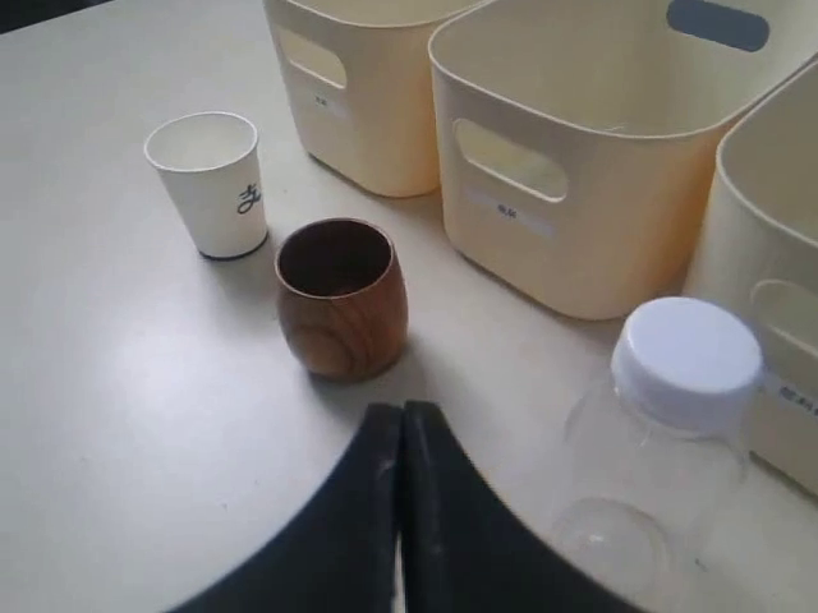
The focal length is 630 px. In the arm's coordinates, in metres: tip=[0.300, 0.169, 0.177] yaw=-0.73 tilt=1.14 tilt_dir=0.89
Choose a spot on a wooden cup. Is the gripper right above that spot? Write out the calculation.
Wooden cup: pixel (341, 299)
Going straight down, the gripper lands: below the picture
Error right in the picture ≈ -0.042 m
Error up in the picture ≈ 0.153 m
Picture right, in the arm's axes = (cos(yaw), sin(yaw)) = (cos(-0.73), sin(-0.73)) = (0.745, -0.667)
Picture up, in the arm's axes = (-sin(yaw), cos(yaw)) = (0.667, 0.745)
Move = error right × picture right + error up × picture up = -0.042 × (0.745, -0.667) + 0.153 × (0.667, 0.745) = (0.071, 0.142) m
Goal = tip + move = (0.300, 0.169) + (0.071, 0.142) = (0.371, 0.311) m
Length of the move = √(0.071² + 0.142²) = 0.159 m
Lined up (within 0.02 m)? 0.159 ≥ 0.02, so no
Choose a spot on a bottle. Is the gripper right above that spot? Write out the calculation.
Bottle: pixel (655, 454)
Going straight down, the gripper lands: below the picture
Error right in the picture ≈ 0.075 m
Error up in the picture ≈ 0.043 m
Picture right, in the arm's axes = (cos(yaw), sin(yaw)) = (cos(-0.73), sin(-0.73)) = (0.745, -0.667)
Picture up, in the arm's axes = (-sin(yaw), cos(yaw)) = (0.667, 0.745)
Move = error right × picture right + error up × picture up = 0.075 × (0.745, -0.667) + 0.043 × (0.667, 0.745) = (0.085, -0.018) m
Goal = tip + move = (0.300, 0.169) + (0.085, -0.018) = (0.385, 0.151) m
Length of the move = √(0.085² + (-0.018)²) = 0.087 m
Lined up (within 0.02 m)? 0.087 ≥ 0.02, so no
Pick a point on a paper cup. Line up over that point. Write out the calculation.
Paper cup: pixel (202, 153)
Going straight down, the gripper lands: below the picture
Error right in the picture ≈ -0.159 m
Error up in the picture ≈ 0.323 m
Picture right, in the arm's axes = (cos(yaw), sin(yaw)) = (cos(-0.73), sin(-0.73)) = (0.745, -0.667)
Picture up, in the arm's axes = (-sin(yaw), cos(yaw)) = (0.667, 0.745)
Move = error right × picture right + error up × picture up = -0.159 × (0.745, -0.667) + 0.323 × (0.667, 0.745) = (0.097, 0.347) m
Goal = tip + move = (0.300, 0.169) + (0.097, 0.347) = (0.397, 0.516) m
Length of the move = √(0.097² + 0.347²) = 0.360 m
Lined up already (within 0.02 m)? 0.360 ≥ 0.02, so no
